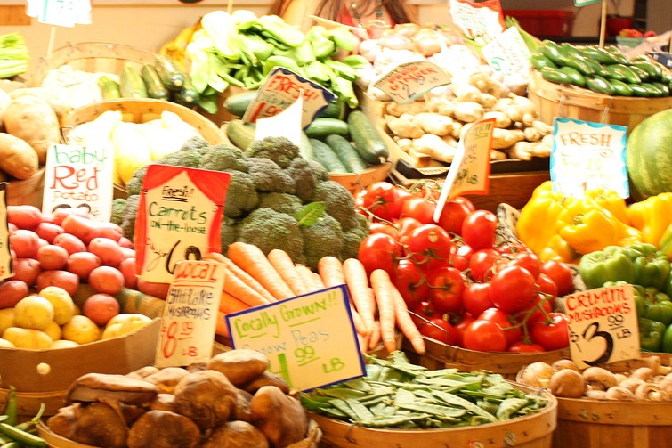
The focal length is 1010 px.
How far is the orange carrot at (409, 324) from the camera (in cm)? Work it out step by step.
Edges: (392, 290), (424, 353)
Actual span ≈ 20.2 cm
Span in pixels = √((424 − 392)² + (353 − 290)²) = 71 px
Distance from the camera = focal length × actual span / span in pixels = 1010 × 20.2 / 71 = 287.4 cm
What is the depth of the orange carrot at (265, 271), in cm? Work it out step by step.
Edges: (232, 243), (293, 297)
Actual span ≈ 23.7 cm
Span in pixels = √((293 − 232)² + (297 − 243)²) = 81 px
Distance from the camera = focal length × actual span / span in pixels = 1010 × 23.7 / 81 = 295.5 cm
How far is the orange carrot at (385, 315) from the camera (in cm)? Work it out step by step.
Edges: (379, 269), (393, 351)
Actual span ≈ 23.8 cm
Span in pixels = √((393 − 379)² + (351 − 269)²) = 83 px
Distance from the camera = focal length × actual span / span in pixels = 1010 × 23.8 / 83 = 289.6 cm
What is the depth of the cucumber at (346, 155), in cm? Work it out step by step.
Edges: (331, 134), (360, 171)
Actual span ≈ 20.3 cm
Span in pixels = √((360 − 331)² + (171 − 134)²) = 47 px
Distance from the camera = focal length × actual span / span in pixels = 1010 × 20.3 / 47 = 436.2 cm
